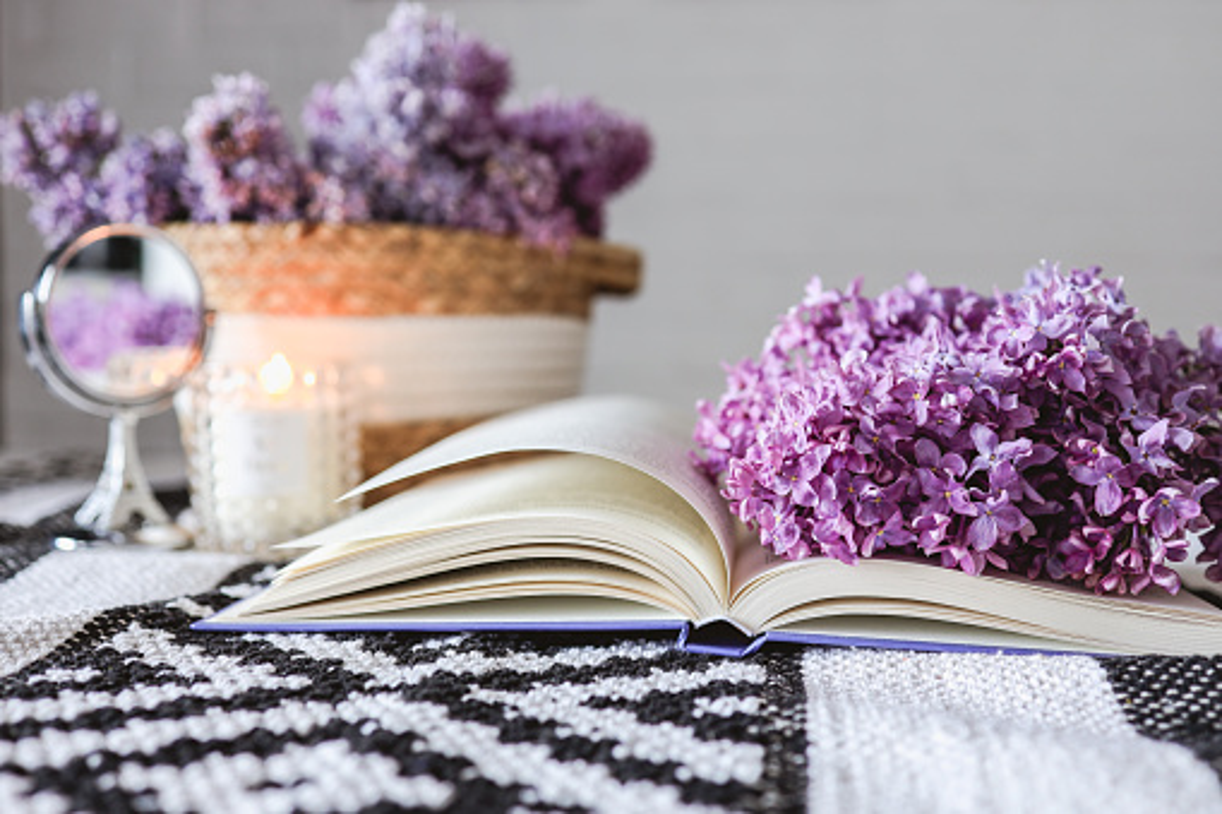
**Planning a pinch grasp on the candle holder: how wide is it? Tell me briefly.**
3.2 inches or so.

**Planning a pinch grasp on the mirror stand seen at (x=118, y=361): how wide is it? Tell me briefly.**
Around 3.1 inches, I'd say.

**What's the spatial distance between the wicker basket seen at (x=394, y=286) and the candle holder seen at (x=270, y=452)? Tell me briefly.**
Estimated: 5.2 inches.

